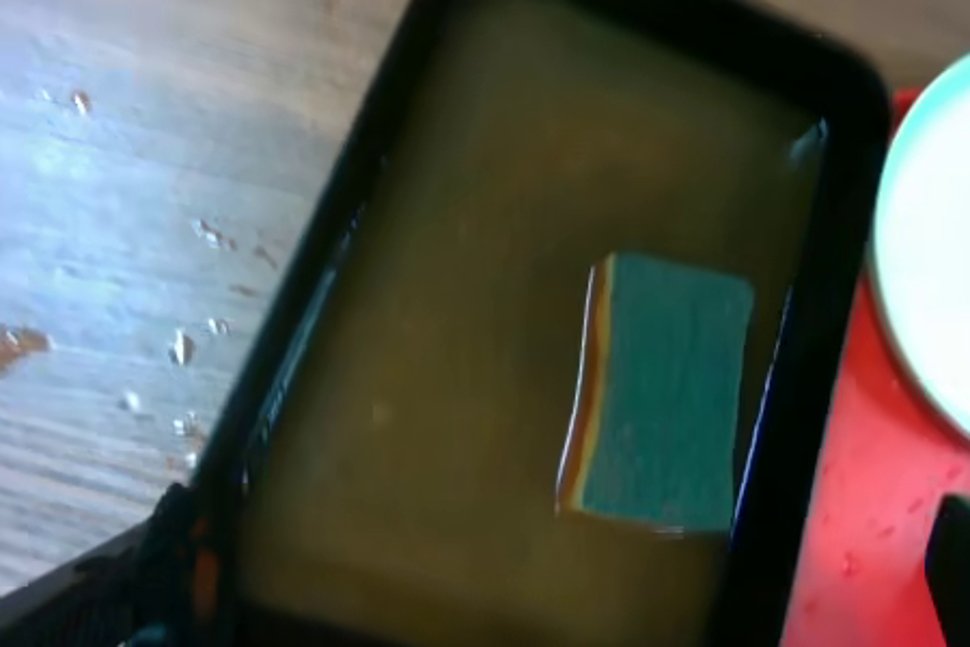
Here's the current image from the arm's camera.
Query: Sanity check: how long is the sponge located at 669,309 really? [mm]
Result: 93 millimetres
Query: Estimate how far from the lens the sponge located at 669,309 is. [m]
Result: 0.256 metres
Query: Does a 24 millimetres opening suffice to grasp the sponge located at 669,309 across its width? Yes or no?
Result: no
